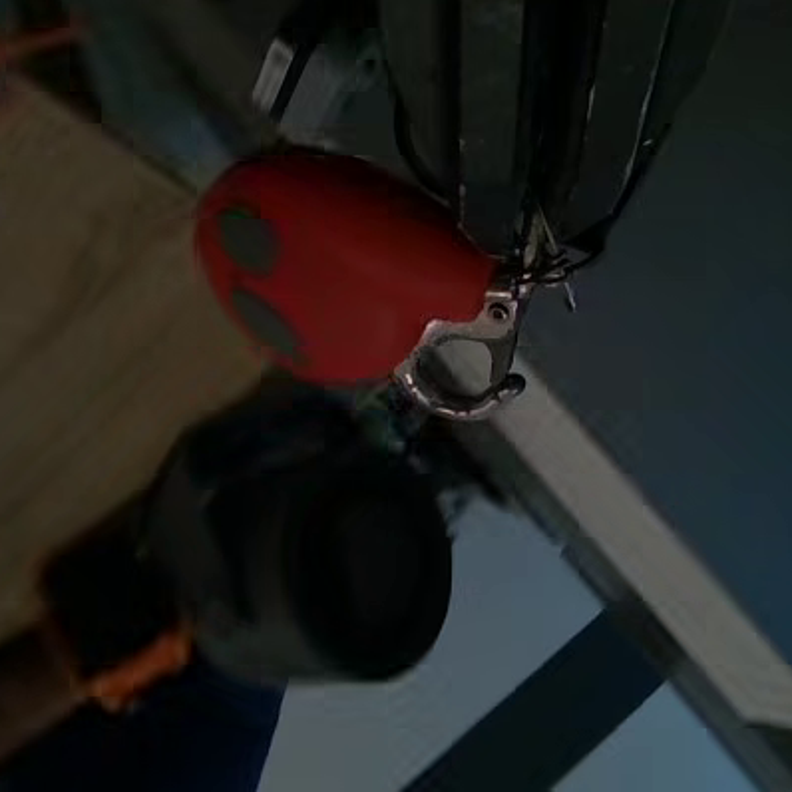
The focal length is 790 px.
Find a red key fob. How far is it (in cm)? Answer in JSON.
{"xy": [329, 259], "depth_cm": 10.0}
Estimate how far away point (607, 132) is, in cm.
8.0
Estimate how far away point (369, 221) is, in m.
0.099
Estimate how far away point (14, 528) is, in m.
0.483
